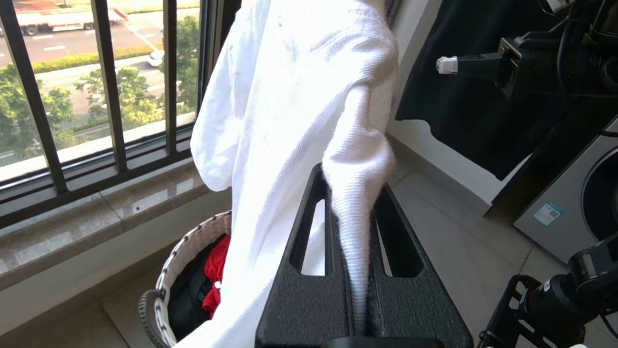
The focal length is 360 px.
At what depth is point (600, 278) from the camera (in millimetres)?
555

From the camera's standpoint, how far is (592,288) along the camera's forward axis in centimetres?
56.1

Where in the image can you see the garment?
(291,91)

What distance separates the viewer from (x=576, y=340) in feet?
2.042

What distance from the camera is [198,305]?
693 millimetres

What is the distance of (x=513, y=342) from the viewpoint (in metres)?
0.603

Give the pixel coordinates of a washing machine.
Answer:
(595, 202)

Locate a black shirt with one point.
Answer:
[456,108]

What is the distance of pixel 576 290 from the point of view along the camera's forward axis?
0.585 m

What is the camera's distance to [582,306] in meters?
0.585
